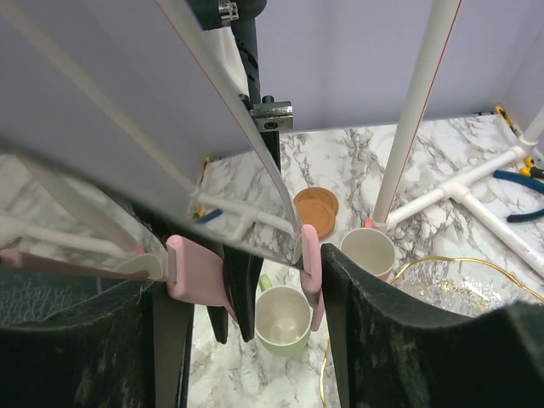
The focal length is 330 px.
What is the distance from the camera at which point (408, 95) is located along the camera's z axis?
14.87 inches

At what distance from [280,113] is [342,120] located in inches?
28.84

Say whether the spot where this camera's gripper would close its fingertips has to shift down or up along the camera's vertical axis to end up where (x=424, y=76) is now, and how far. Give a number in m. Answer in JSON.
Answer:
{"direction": "up", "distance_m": 0.156}

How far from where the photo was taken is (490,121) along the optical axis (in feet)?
2.548

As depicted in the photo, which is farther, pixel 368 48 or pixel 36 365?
pixel 368 48

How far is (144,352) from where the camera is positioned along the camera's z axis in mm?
80

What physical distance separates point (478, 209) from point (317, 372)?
41.1cm

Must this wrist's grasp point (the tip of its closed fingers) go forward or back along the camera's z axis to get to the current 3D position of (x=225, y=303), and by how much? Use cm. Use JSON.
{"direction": "forward", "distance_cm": 2.1}

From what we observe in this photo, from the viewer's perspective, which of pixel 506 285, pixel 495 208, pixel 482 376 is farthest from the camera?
pixel 495 208

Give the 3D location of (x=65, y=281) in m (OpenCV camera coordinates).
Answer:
(-0.379, 0.136, 0.596)

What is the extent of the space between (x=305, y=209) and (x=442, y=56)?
0.370 m

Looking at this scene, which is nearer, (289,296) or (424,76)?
(424,76)

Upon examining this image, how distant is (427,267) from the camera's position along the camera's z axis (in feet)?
1.044

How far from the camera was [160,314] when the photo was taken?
0.092m

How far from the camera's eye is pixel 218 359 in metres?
0.508

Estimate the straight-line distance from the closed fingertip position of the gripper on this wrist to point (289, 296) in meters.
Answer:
0.349

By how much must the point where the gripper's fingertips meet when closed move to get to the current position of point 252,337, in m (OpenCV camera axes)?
(-0.007, 0.056, 0.042)

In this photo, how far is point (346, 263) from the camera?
0.370 feet

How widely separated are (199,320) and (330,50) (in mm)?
582

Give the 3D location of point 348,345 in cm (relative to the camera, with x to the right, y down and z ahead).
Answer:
(2.0, 3.9, 9.3)

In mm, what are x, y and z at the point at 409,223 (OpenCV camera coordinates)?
(255, 32, 629)

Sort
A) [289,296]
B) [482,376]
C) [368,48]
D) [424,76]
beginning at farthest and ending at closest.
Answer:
[368,48] → [289,296] → [424,76] → [482,376]

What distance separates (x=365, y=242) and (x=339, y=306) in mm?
445

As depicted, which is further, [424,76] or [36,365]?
[424,76]

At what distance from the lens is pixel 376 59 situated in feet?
2.335

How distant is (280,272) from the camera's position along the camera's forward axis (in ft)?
1.931

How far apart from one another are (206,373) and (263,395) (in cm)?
9.3
